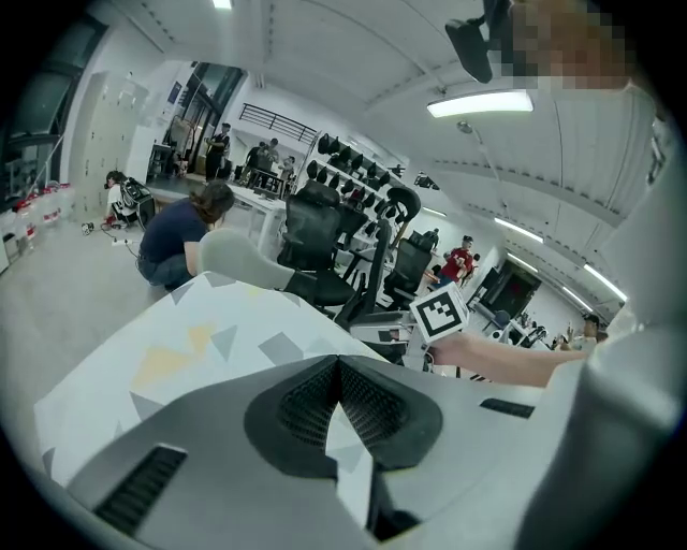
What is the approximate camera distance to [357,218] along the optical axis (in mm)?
2149

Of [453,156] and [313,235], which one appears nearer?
[313,235]

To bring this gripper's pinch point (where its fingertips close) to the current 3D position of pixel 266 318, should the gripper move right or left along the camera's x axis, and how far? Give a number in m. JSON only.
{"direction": "left", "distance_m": 0.163}

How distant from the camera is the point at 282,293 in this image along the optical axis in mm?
401

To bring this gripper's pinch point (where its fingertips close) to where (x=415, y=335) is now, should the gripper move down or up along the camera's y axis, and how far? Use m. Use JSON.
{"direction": "down", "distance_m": 0.041}

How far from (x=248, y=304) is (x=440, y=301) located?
35.8 centimetres

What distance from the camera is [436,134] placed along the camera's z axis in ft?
6.687

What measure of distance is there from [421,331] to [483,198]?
4.831m

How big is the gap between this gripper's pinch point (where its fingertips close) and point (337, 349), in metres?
0.238

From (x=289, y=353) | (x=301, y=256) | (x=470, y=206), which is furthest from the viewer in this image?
(x=470, y=206)

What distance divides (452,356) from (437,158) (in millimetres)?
4154

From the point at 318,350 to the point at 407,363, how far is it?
0.548 ft

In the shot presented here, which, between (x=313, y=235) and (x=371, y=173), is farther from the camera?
(x=371, y=173)

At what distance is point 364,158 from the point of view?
2123 millimetres

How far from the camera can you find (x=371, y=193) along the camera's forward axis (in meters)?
2.466

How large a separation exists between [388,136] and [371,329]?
3762 millimetres

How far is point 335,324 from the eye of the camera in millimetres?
392

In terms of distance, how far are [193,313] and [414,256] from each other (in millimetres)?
2024

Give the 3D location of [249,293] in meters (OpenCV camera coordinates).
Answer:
(-0.214, 0.043, 0.345)

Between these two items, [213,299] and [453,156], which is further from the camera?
[453,156]

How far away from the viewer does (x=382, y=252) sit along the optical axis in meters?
0.617

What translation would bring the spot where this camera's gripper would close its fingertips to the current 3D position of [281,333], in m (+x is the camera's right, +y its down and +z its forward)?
(-0.126, 0.061, 0.188)

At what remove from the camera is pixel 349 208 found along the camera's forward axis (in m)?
2.037

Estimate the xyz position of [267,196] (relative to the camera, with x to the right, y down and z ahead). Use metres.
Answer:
(-0.750, -0.800, 1.460)

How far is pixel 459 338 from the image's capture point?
201mm

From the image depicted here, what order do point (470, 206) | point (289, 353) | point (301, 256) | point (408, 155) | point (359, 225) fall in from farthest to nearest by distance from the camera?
point (470, 206) > point (408, 155) > point (359, 225) > point (301, 256) > point (289, 353)

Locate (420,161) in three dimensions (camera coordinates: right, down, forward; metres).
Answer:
(1.716, -2.500, 2.939)
